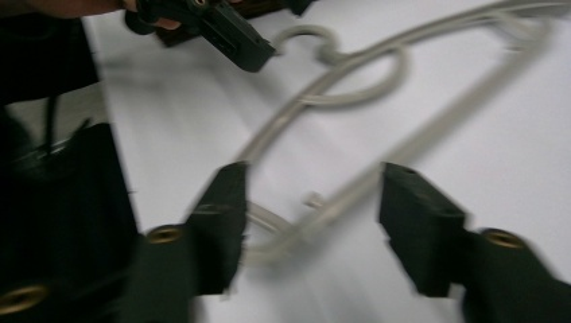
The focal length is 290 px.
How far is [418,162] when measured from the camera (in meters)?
0.203

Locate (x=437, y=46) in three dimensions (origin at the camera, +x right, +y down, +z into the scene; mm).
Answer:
(143, -108, 274)

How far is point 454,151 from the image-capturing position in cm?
20.5

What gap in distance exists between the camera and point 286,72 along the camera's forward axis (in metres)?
0.270

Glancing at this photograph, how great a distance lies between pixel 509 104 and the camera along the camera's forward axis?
0.227m

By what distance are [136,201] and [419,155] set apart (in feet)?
0.656

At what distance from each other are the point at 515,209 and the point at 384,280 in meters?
0.095

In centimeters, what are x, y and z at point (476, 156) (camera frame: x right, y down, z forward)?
(13.2, -0.3, 20.2)

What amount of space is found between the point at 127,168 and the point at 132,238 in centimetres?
8.0

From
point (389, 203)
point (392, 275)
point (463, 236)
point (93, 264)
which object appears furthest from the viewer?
point (93, 264)

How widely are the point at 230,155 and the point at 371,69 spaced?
0.148 meters

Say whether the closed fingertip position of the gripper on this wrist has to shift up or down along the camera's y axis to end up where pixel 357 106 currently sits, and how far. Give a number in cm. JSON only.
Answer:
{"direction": "up", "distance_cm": 5.0}

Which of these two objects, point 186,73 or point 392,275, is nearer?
point 392,275

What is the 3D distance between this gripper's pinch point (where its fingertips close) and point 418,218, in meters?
0.045

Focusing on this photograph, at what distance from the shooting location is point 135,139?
23.6 centimetres

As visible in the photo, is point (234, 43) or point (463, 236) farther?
point (234, 43)

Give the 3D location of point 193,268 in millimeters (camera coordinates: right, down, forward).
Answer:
(-20, 23, 63)

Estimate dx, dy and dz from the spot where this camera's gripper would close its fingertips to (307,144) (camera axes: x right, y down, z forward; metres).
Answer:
(0.008, -0.019, 0.107)

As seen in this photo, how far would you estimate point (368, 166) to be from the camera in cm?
20.4

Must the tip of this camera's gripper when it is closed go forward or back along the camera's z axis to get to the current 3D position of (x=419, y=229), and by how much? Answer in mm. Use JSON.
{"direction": "back", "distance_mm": 36}

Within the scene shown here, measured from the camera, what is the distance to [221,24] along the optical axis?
0.168 meters

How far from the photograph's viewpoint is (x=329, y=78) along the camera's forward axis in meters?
0.256

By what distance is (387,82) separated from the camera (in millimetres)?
248

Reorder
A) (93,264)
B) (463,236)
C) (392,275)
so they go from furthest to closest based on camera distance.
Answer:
(93,264) > (392,275) > (463,236)

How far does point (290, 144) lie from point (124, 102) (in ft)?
0.524

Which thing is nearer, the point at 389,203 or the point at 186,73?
the point at 389,203

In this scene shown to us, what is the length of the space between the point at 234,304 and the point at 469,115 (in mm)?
214
